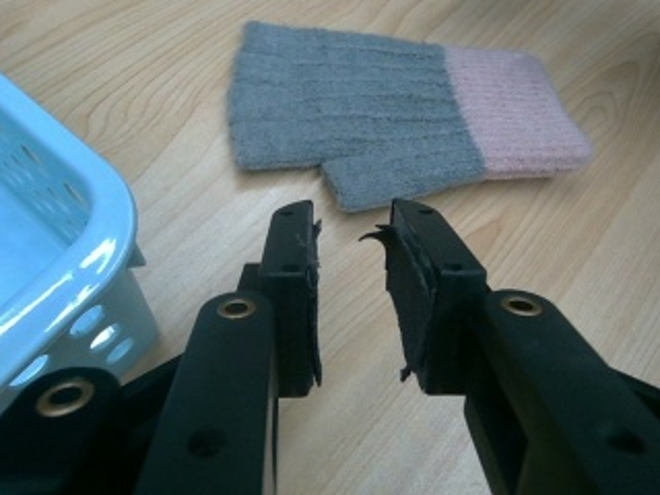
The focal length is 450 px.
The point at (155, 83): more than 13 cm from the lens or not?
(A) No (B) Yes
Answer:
(B) Yes
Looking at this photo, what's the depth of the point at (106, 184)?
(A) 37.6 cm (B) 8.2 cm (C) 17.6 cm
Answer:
(B) 8.2 cm
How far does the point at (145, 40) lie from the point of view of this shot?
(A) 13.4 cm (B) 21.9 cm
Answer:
(B) 21.9 cm
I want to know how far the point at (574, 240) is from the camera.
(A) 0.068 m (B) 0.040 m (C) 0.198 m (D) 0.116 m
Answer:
(C) 0.198 m
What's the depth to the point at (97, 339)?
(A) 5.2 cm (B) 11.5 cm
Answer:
(B) 11.5 cm
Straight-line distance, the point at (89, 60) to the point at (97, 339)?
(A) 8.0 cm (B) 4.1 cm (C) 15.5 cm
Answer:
(C) 15.5 cm
